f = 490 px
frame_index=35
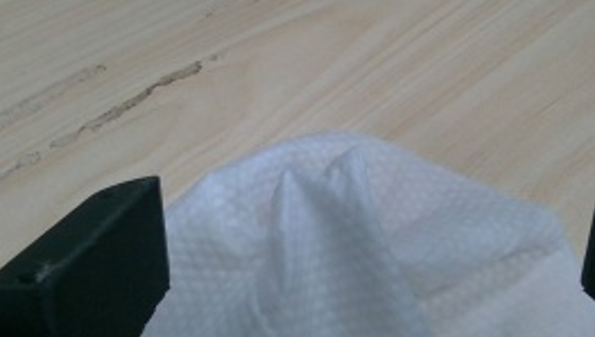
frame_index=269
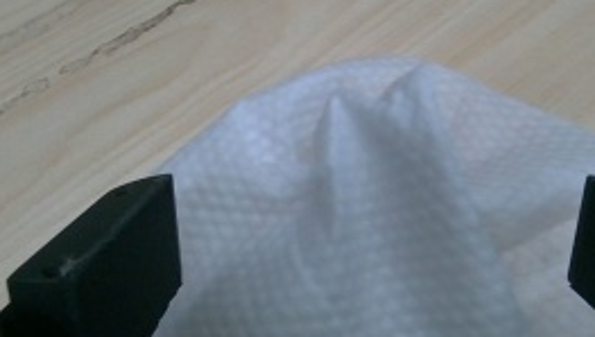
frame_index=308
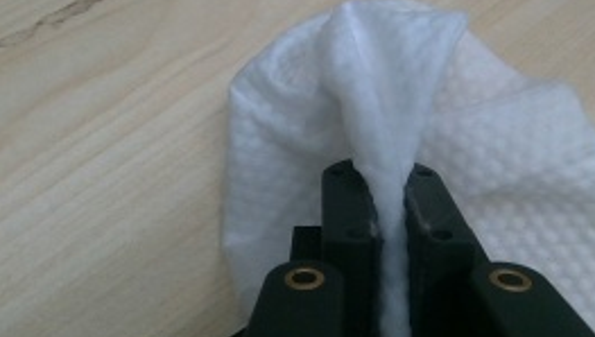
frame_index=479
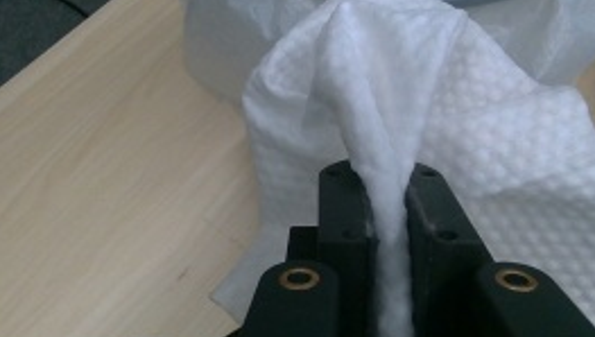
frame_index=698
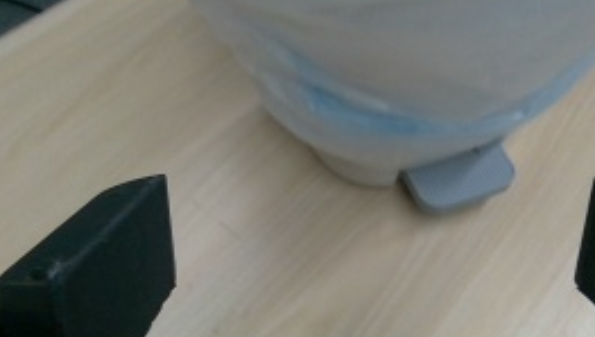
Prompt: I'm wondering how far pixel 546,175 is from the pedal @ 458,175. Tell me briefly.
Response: My estimate is 8.2 cm.

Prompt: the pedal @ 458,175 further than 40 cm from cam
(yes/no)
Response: no

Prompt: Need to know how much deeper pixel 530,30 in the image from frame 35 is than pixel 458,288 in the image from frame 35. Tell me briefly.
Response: 5.3 cm more distance.

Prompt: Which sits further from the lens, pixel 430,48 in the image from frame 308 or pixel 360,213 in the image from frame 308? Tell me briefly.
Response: Pixel 430,48 in the image from frame 308 lies farther out.

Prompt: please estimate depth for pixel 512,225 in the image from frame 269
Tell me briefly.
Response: Approximately 11.3 cm.

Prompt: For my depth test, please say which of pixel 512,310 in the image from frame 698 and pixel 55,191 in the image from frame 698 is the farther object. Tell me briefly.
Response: I'd go with pixel 55,191 in the image from frame 698.

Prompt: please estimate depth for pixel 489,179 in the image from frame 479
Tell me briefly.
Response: Close to 10.8 cm.

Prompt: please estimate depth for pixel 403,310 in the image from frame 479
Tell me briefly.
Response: 8.6 cm from the camera.

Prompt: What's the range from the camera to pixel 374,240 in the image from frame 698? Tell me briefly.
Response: 31.5 cm from the camera.

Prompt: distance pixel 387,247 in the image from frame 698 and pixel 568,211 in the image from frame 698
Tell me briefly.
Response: Straight line: 12.8 cm.

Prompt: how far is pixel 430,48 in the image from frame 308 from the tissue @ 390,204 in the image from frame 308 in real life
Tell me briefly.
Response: About 3.7 cm, straight-line.

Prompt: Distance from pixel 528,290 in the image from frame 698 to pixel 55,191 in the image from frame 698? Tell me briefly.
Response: They're about 31.6 cm apart.

